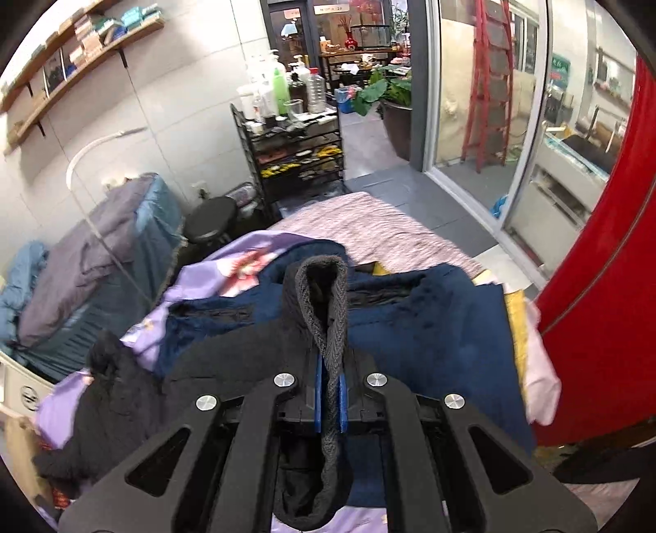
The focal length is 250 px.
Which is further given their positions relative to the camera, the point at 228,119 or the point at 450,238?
the point at 450,238

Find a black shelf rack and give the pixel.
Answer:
(294,152)

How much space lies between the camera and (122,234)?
723 millimetres

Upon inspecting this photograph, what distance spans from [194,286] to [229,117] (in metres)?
1.101

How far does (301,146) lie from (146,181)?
0.814 m

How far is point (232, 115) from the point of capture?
113.3cm

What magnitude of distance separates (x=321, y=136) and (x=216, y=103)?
71.5 cm

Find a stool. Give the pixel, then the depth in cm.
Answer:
[208,222], 111.9 cm

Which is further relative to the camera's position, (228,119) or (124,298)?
(228,119)

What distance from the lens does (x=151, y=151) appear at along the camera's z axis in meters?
1.060

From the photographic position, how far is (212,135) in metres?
1.176

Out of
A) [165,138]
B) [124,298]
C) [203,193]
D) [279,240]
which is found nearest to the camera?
[279,240]

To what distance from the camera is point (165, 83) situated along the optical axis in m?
0.840

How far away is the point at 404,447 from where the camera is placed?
0.160 feet

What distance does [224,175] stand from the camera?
139.1cm

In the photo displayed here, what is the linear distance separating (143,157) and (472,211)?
2.199 metres

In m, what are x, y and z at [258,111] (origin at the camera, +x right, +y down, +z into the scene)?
(-0.261, -0.606, 0.802)

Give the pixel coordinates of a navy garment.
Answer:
(443, 323)

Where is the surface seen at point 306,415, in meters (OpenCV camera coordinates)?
(-0.006, 0.044, 0.066)

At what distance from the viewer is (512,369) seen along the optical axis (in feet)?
0.609
